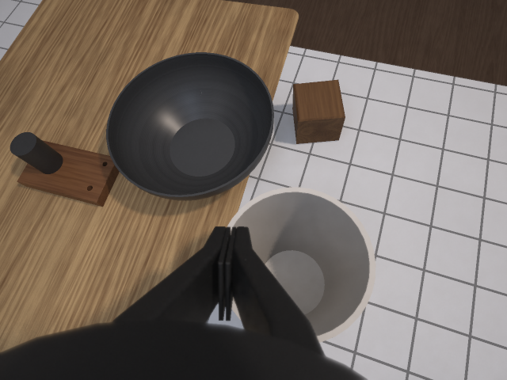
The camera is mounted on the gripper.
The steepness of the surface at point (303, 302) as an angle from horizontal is 0 deg.
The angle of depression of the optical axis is 67 deg.
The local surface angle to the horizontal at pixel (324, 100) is 0 deg.
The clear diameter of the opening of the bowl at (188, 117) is 5 inches.
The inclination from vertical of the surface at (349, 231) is 7 deg.
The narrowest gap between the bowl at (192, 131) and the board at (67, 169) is 1 inch.
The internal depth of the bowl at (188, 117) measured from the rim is 2 inches.
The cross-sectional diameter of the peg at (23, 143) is 1 inch.
